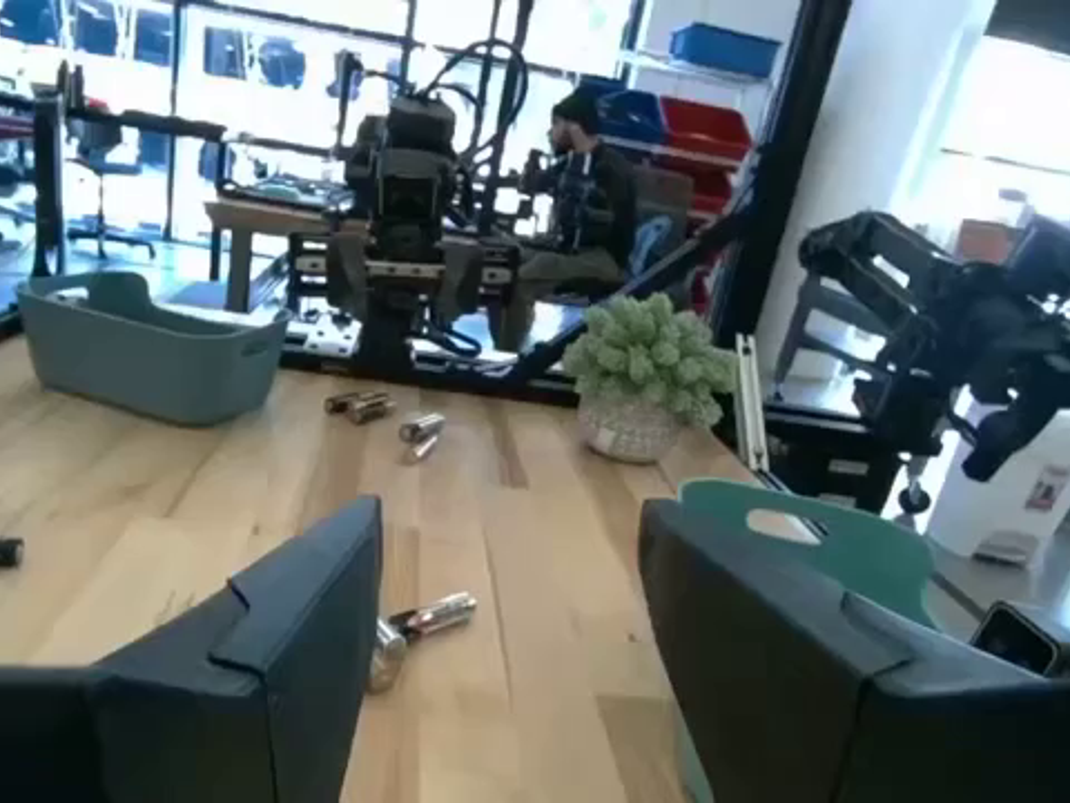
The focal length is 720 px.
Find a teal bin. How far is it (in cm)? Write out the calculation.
Position in the image: (174, 366)
Edge pixels: (24, 314), (272, 379)
Span in pixels = √((272 − 24)² + (379 − 314)²) = 256 px
Real span ≈ 17.6 cm
Depth = focal length × real span / span in pixels = 720 × 17.6 / 256 = 49.5 cm
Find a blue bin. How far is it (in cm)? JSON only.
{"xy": [730, 52], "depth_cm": 277.3}
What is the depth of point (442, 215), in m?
0.576
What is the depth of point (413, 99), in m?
0.558
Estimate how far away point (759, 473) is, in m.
0.596
